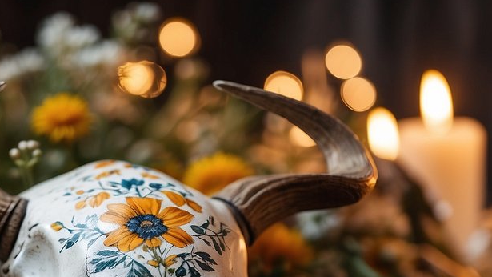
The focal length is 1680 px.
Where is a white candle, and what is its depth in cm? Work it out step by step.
Location: (446, 159)
Edges: (426, 72), (465, 252)
Size in the image = √((465 − 426)² + (252 − 72)²) = 184 px
Real size ≈ 14.7 cm
Distance from the camera = focal length × real size ÷ size in the image = 1680 × 14.7 ÷ 184 = 134.2 cm
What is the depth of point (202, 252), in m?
0.87
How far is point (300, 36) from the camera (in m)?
1.58
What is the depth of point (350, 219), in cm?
118.6
